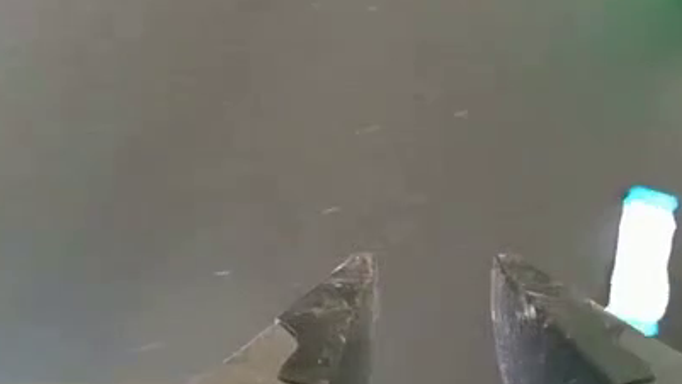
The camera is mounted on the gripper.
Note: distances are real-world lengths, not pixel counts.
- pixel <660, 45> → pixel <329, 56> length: 9.6 in
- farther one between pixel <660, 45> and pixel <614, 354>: pixel <660, 45>
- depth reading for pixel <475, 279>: 12.3 in
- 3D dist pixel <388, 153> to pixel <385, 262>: 2.3 in
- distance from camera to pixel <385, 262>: 11.6 in
